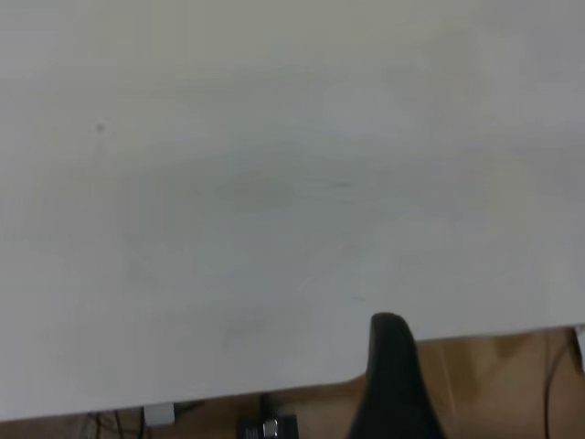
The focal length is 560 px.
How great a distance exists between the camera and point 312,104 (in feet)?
1.596

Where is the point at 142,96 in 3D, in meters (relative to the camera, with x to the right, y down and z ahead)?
(-0.132, -0.110, 0.476)

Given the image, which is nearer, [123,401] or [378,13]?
[123,401]

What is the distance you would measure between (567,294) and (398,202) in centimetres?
15.2

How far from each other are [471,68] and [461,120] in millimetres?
54

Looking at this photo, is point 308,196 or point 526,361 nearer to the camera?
point 308,196

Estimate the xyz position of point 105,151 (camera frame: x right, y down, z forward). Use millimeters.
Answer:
(-157, -61, 459)

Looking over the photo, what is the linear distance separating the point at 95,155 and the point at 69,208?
0.048 m

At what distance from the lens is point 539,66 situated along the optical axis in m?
0.514

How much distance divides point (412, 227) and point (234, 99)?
18.7cm

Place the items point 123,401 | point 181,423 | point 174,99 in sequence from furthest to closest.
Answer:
point 181,423 → point 174,99 → point 123,401

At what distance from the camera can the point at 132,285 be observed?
43.0cm

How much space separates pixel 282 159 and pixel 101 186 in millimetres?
148

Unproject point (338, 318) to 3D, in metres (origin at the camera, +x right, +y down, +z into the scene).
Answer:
(0.031, 0.072, 0.435)

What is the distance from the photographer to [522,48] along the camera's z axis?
518mm

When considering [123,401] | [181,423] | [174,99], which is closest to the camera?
[123,401]

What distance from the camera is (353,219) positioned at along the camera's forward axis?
0.459 meters

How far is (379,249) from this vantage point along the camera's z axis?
454mm

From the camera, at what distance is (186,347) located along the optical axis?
420 mm

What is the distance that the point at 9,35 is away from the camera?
482 mm

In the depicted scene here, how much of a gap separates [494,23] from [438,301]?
27.0 cm

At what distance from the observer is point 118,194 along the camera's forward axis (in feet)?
1.476

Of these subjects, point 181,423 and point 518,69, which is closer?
point 518,69
